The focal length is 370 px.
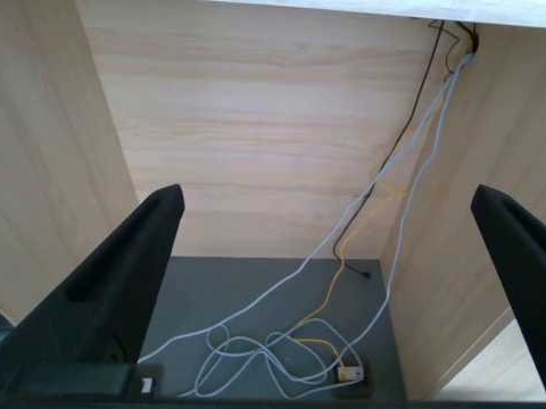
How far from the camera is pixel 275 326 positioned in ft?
3.509

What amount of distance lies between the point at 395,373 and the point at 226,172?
685mm

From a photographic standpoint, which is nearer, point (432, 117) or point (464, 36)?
point (464, 36)

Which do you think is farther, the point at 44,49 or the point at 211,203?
the point at 211,203

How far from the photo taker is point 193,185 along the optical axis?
102.4 cm

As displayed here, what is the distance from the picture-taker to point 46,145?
63.8cm

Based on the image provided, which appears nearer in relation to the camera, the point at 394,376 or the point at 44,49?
the point at 44,49

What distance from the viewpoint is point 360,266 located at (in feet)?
3.900

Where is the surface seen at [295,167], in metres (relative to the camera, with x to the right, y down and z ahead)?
(0.057, -0.089, 0.970)

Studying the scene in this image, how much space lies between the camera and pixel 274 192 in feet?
3.381

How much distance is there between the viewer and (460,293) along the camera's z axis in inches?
28.71

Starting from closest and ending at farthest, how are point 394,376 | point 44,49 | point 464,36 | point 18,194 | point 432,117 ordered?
1. point 18,194
2. point 44,49
3. point 464,36
4. point 432,117
5. point 394,376

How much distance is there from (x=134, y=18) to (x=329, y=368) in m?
0.900

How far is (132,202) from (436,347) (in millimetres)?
800

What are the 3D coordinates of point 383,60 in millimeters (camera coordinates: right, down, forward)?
(224, -288, 771)

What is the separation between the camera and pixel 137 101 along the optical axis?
86.0cm

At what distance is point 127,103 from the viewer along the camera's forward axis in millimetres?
865

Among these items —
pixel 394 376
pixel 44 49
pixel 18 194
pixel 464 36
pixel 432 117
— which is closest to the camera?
pixel 18 194

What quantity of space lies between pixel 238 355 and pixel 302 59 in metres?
0.741

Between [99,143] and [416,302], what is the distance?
0.797 m

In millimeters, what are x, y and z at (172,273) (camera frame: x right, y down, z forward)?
(-298, 209, 1183)

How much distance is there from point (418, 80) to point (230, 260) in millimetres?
736

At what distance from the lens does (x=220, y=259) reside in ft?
3.954
